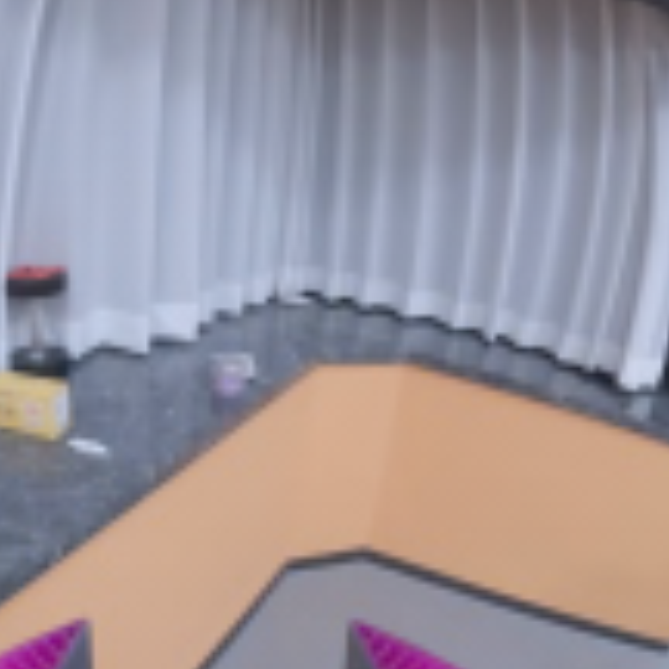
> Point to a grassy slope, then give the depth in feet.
No grassy slope in view, so I can't say.
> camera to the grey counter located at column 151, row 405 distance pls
3.7 ft
